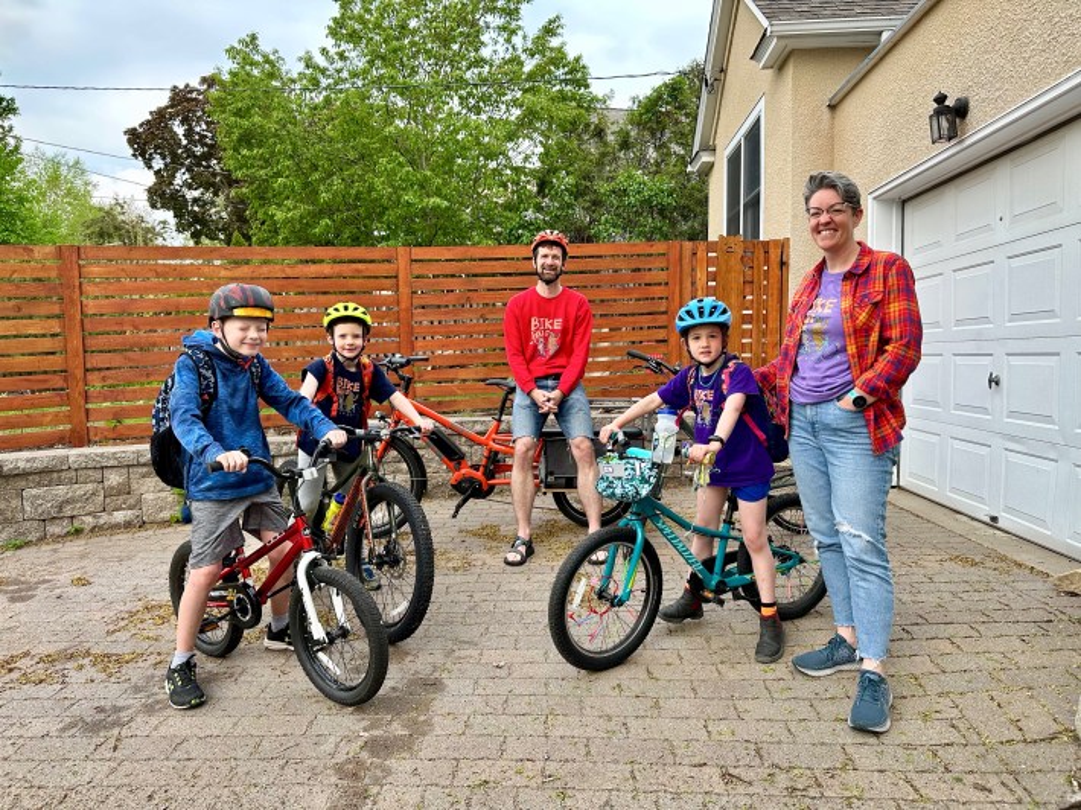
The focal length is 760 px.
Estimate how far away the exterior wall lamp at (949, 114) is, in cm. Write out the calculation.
Edge pixels: (941, 91), (941, 143)
Physical size ≈ 35.1 cm
Apparent size = 143 − 91 = 52 px
Distance from the camera = focal length × physical size / apparent size = 760 × 35.1 / 52 = 513.0 cm
